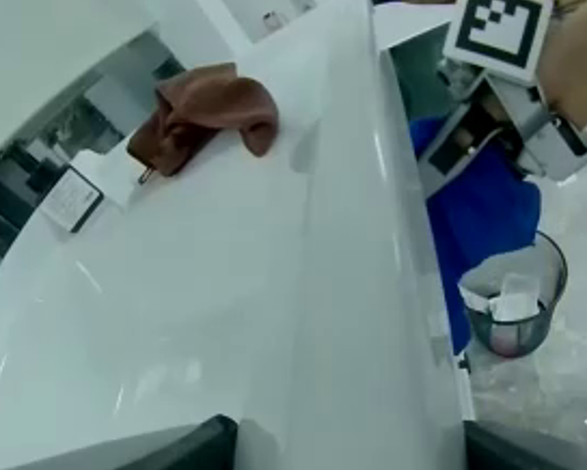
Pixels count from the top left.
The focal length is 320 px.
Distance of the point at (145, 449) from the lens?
The point at (145, 449) sits about 6.3 centimeters away.

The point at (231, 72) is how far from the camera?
27.9 centimeters, roughly.

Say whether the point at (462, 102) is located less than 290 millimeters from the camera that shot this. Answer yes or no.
Yes.

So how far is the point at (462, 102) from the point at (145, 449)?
My estimate is 27.1 centimeters.

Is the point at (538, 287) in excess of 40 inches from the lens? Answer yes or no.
No.

